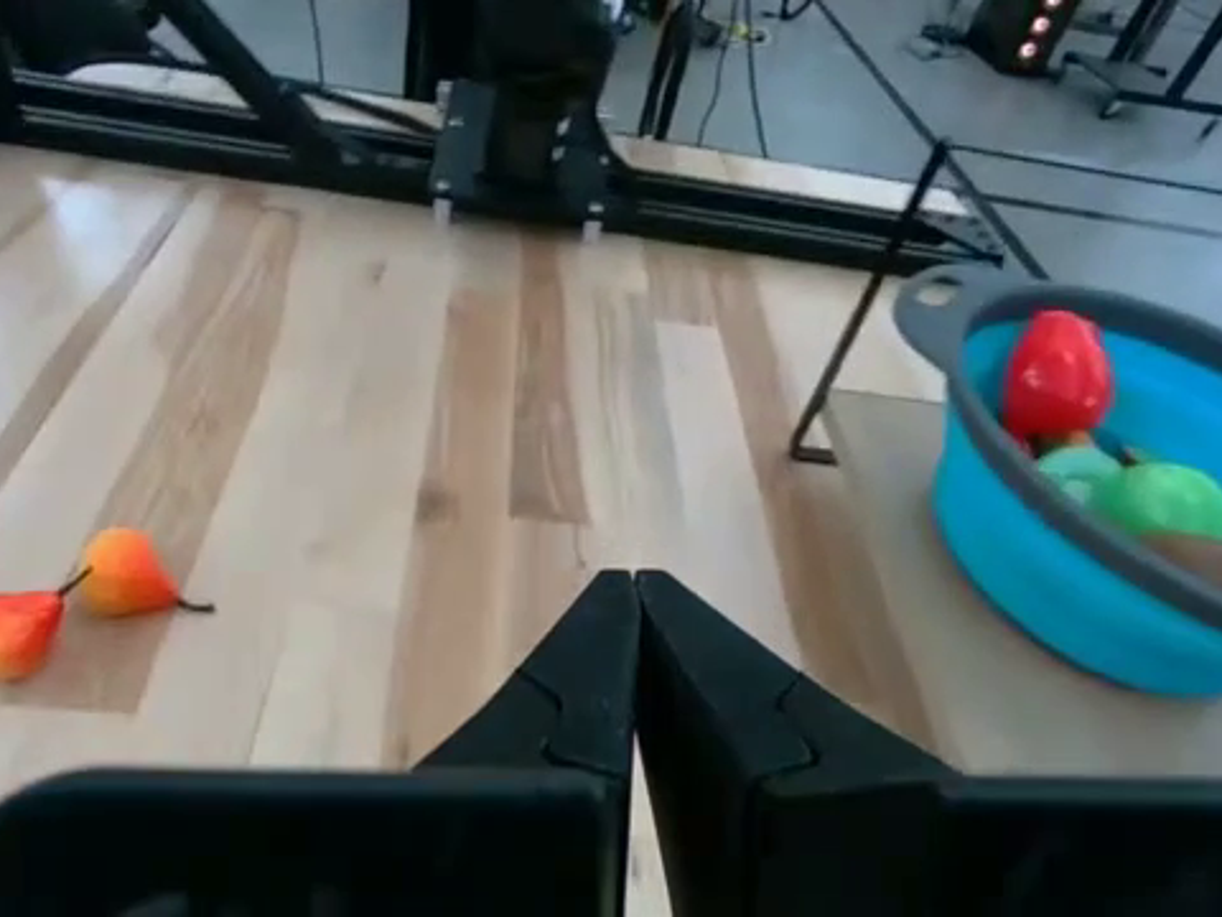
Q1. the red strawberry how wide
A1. About 4.3 cm.

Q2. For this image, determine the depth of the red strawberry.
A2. About 35.8 cm.

